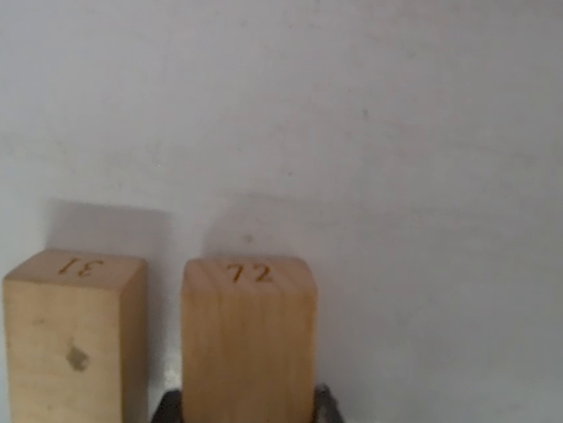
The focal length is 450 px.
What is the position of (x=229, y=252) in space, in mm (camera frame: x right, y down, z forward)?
(-11, 8, 96)

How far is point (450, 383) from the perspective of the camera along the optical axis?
0.102m

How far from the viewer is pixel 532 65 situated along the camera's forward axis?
8.3cm

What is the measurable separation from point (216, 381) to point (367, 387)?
0.037m

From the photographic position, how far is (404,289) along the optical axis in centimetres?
9.6

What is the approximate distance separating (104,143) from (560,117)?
89 millimetres

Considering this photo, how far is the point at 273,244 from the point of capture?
0.095 m

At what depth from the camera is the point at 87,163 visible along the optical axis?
0.299 feet

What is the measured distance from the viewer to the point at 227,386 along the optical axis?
0.083 m

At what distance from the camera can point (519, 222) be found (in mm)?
91

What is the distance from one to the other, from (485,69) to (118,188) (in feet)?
0.249

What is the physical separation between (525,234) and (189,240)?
6.7 cm

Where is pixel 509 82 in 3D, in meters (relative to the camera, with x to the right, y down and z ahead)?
(0.042, -0.023, 0.084)

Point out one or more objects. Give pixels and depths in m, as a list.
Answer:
- neighbour block (70, 336): 0.086 m
- wood block (246, 323): 0.081 m

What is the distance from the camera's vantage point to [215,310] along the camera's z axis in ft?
0.261
